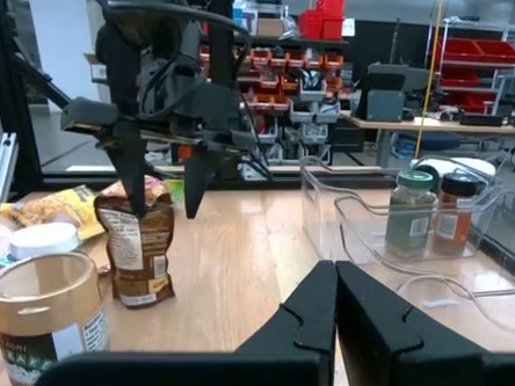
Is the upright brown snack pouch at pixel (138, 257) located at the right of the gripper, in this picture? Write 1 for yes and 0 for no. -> 0
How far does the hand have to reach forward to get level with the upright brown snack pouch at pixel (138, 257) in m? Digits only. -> 0.221
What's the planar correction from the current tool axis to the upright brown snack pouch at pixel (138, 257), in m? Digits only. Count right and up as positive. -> (-0.161, -0.112)
